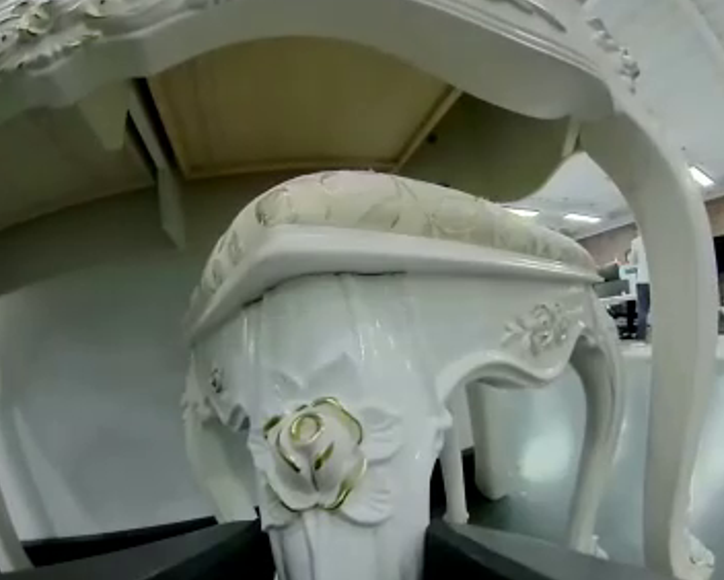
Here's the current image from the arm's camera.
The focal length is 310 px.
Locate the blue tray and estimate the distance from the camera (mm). Blue tray not found.
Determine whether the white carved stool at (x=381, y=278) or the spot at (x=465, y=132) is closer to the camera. white carved stool at (x=381, y=278)
